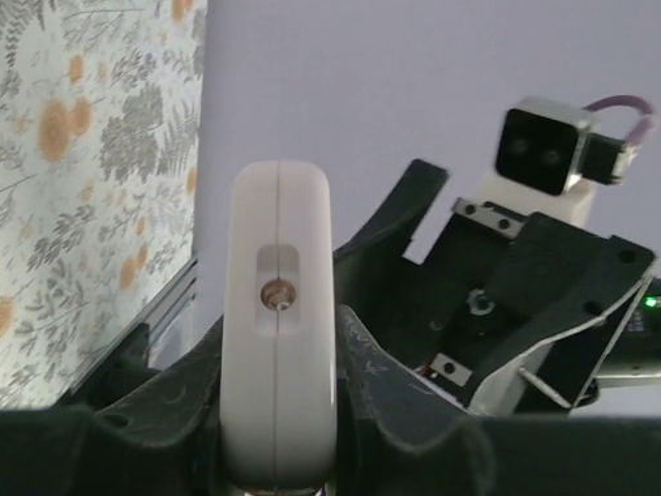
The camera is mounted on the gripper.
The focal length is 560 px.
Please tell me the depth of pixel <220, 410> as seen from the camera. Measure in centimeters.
7.9 centimeters
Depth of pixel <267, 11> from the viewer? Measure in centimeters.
74.0 centimeters
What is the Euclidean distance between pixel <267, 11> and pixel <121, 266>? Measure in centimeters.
39.7 centimeters
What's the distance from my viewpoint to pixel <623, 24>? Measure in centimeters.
71.1 centimeters
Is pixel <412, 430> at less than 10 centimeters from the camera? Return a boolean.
true
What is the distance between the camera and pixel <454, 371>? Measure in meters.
0.283 meters
